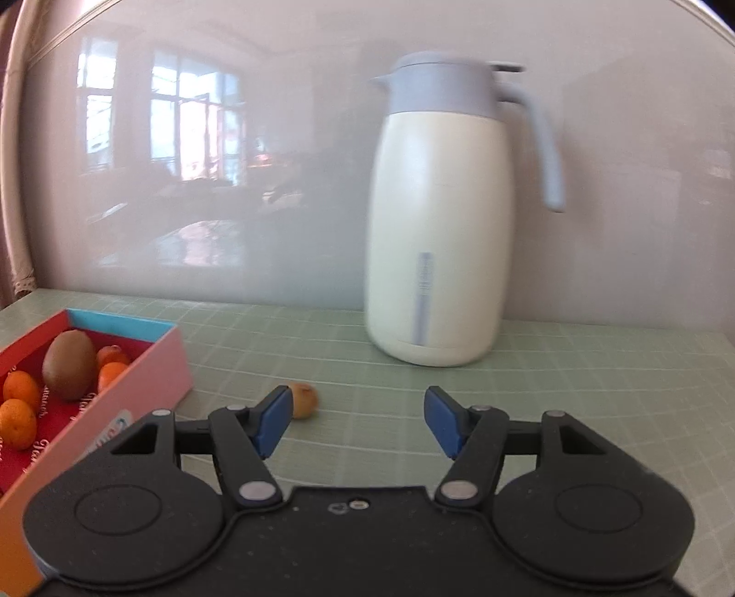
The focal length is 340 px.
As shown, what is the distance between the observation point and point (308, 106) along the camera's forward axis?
1.095 feet

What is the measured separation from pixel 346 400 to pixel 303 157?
272 millimetres

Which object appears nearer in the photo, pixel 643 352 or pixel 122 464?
pixel 122 464

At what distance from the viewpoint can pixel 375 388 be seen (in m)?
0.26

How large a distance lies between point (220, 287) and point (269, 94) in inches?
10.26

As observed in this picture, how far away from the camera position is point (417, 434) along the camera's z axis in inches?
8.53

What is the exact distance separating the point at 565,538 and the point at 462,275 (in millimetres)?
226

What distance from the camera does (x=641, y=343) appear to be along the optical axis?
308 mm

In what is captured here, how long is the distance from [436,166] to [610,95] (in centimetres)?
28.4

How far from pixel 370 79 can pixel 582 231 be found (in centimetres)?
29.8

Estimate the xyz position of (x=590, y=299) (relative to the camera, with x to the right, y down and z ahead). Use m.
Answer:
(0.290, -0.018, 0.363)

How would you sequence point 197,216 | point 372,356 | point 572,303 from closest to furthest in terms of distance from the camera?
point 372,356 → point 572,303 → point 197,216

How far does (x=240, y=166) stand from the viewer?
0.37 m

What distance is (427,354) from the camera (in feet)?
0.91

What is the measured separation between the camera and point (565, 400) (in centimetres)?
23.6

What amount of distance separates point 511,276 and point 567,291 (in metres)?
0.08

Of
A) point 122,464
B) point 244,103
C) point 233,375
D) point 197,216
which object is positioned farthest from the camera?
point 197,216

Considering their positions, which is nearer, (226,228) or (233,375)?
(233,375)

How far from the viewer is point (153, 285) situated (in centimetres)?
46.1

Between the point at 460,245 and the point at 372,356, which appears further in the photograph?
the point at 372,356

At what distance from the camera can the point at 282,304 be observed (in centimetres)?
43.6

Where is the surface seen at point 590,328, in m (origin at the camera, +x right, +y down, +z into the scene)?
(0.275, 0.018, 0.345)

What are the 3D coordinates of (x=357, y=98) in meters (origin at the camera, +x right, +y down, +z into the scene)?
(-0.004, -0.235, 0.323)
